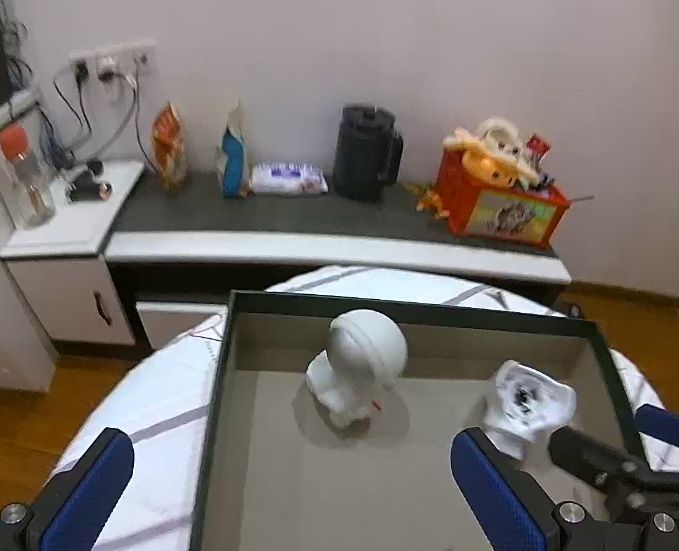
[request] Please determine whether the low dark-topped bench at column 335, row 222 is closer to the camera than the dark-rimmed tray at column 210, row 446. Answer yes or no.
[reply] No.
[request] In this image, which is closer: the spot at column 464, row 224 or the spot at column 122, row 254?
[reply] spot at column 122, row 254
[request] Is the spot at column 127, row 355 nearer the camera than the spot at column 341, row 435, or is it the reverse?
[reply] spot at column 341, row 435
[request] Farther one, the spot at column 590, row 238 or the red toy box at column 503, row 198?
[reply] spot at column 590, row 238
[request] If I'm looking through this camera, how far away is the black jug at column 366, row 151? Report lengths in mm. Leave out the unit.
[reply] 890
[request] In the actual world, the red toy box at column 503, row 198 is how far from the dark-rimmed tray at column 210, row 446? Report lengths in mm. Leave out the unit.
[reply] 919
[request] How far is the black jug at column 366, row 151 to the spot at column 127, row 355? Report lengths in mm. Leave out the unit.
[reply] 879
